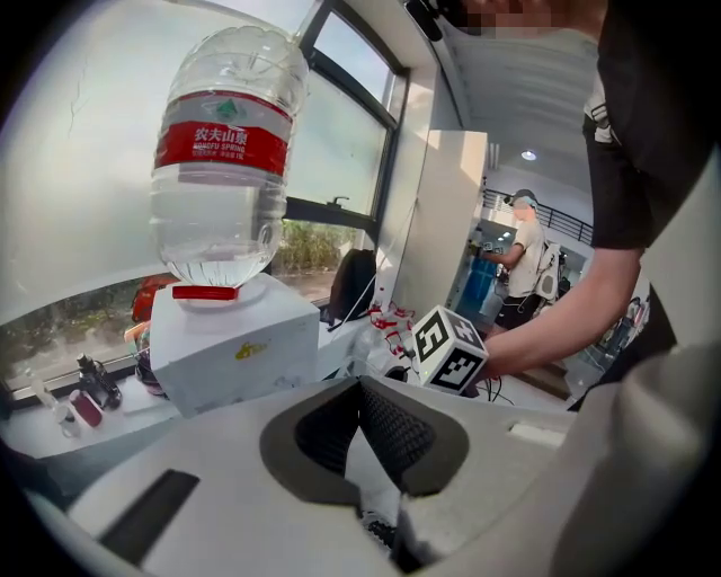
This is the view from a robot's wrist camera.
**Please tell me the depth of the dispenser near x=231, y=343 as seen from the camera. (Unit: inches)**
The dispenser near x=231, y=343 sits about 8.1 in away.

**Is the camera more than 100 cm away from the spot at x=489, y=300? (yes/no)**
yes

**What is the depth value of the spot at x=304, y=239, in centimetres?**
The camera is 109.8 cm from the spot at x=304, y=239.

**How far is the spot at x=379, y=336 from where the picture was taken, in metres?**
Looks like 0.963 m.

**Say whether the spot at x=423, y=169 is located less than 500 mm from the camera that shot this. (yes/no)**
no

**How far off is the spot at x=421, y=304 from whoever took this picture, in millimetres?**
I'd estimate 1252 mm.

